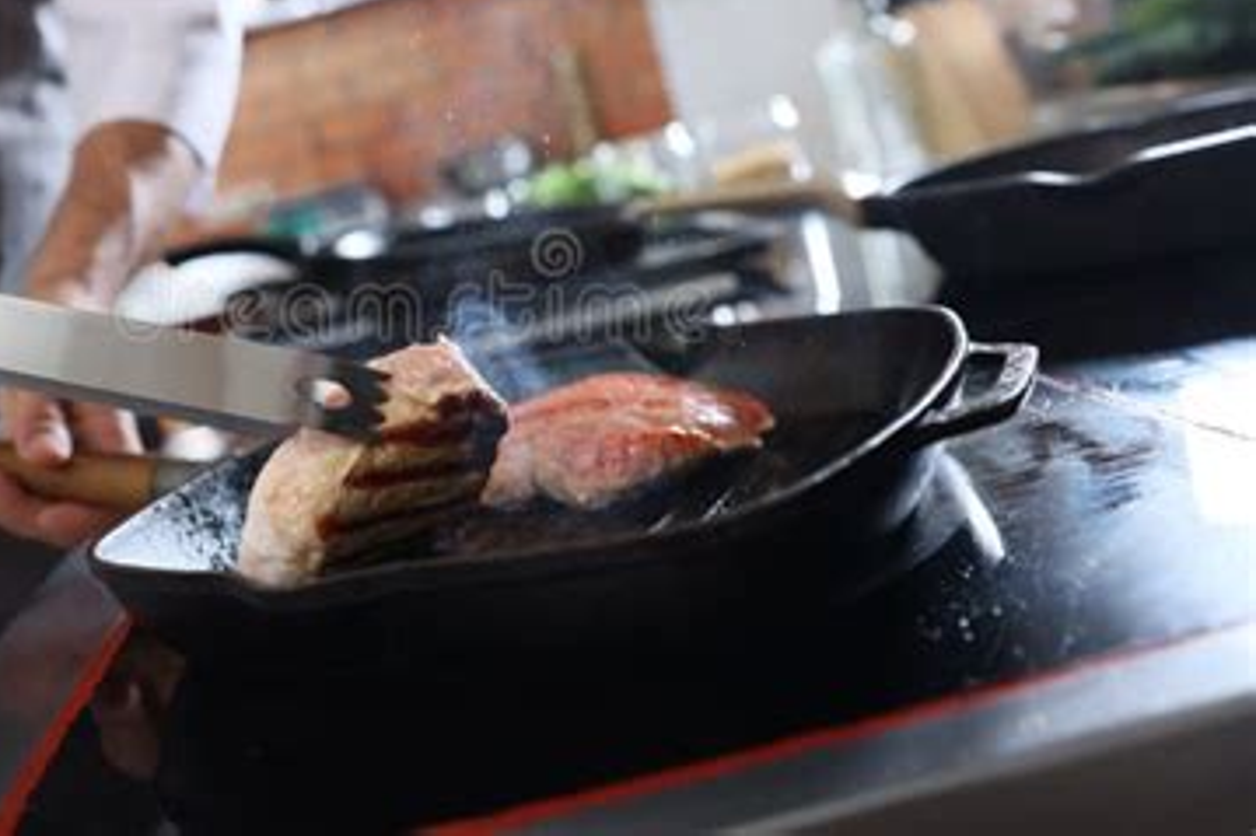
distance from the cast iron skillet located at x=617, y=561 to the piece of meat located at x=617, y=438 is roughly 6 in
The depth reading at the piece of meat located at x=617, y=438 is 34 in.
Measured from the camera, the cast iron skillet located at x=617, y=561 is 29 in away.
